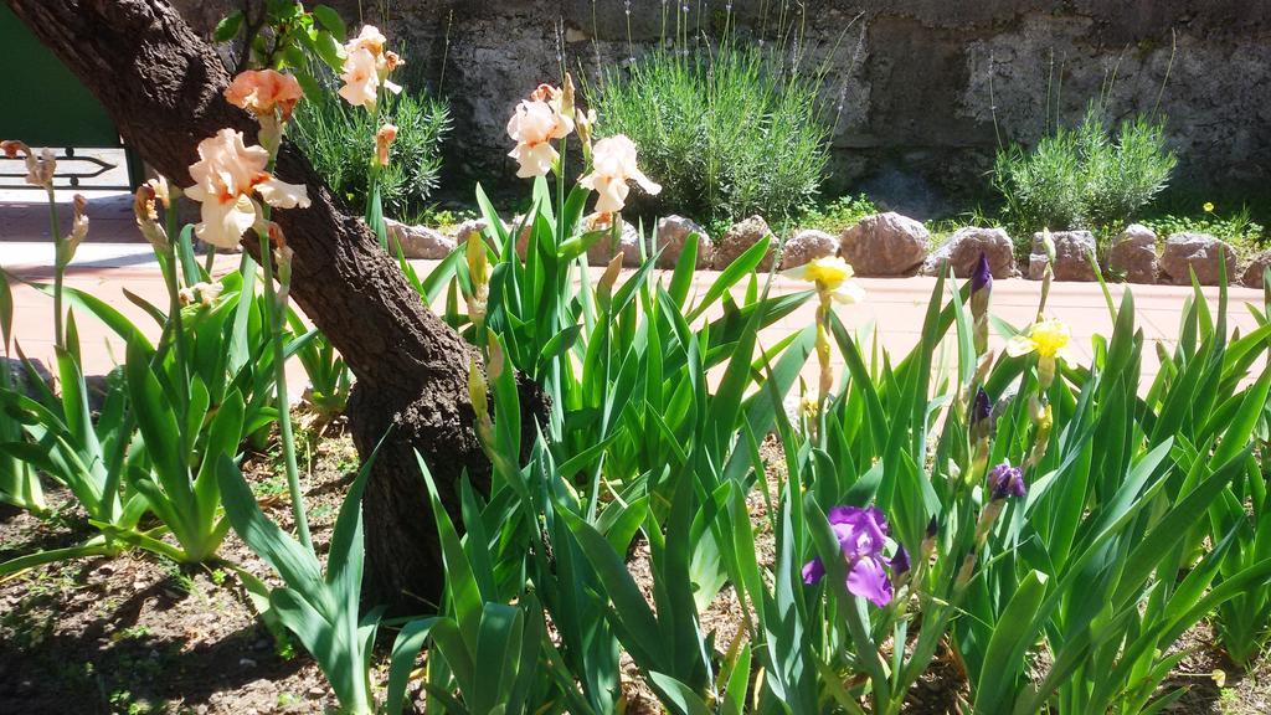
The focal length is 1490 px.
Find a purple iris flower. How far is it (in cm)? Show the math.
Location: (858, 553)
Opposite edges: (850, 507), (875, 605)
Span in pixels = sqrt((875 - 850)^2 + (605 - 507)^2) = 101 px
Physical span: about 12.7 cm
Distance from the camera = focal length * physical span / span in pixels = 1490 * 12.7 / 101 = 187.4 cm
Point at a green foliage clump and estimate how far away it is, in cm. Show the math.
Location: (721, 130)
Opposite edges: (598, 89), (826, 165)
Span in pixels = sqrt((826 - 598)^2 + (165 - 89)^2) = 240 px
Physical span: about 74.1 cm
Distance from the camera = focal length * physical span / span in pixels = 1490 * 74.1 / 240 = 460.0 cm
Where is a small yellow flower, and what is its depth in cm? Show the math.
Location: (830, 278)
Opposite edges: (790, 268), (864, 293)
Span in pixels = sqrt((864 - 790)^2 + (293 - 268)^2) = 78 px
Physical span: about 10.2 cm
Distance from the camera = focal length * physical span / span in pixels = 1490 * 10.2 / 78 = 194.8 cm
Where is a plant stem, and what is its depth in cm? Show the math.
Location: (282, 395)
Opposite edges: (267, 219), (305, 548)
Span in pixels = sqrt((305 - 267)^2 + (548 - 219)^2) = 331 px
Physical span: about 45.7 cm
Distance from the camera = focal length * physical span / span in pixels = 1490 * 45.7 / 331 = 205.7 cm
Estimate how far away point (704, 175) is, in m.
4.60
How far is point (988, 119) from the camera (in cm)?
522.7
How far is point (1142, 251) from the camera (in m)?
4.38
